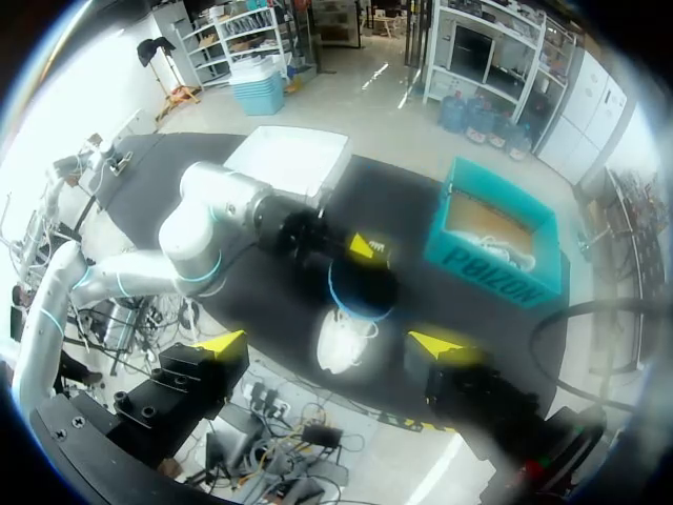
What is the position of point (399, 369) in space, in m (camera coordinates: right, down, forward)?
(0.165, 0.273, 0.461)

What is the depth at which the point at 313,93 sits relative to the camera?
2.437 m

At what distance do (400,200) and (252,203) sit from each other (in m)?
0.474

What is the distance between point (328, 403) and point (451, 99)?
2.723 m

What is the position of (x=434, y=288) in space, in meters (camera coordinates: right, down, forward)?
(0.274, 0.088, 0.530)

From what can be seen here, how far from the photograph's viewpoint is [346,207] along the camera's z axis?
0.651 m

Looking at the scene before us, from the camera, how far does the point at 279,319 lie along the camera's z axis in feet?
1.769

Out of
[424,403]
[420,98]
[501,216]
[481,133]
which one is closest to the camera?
[424,403]

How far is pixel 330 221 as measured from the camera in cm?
63.7

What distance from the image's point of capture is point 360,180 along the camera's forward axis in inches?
27.18

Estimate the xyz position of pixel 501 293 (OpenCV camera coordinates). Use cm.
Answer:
(47.8, 10.6, 47.7)

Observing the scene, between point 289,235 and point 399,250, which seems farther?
point 399,250

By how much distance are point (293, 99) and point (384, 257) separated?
2991mm

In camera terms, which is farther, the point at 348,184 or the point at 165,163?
the point at 165,163

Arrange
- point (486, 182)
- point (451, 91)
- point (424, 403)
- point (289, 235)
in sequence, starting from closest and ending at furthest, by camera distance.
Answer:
point (289, 235) → point (424, 403) → point (486, 182) → point (451, 91)

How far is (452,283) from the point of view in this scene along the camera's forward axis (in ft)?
1.737

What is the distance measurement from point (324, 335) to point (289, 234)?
264 mm

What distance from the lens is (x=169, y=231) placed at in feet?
0.945

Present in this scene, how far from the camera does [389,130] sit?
1.955 m

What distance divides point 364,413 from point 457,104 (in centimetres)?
266.0

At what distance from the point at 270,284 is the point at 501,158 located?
2601 mm

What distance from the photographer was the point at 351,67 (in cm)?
279.4

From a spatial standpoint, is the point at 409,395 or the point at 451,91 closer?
the point at 409,395
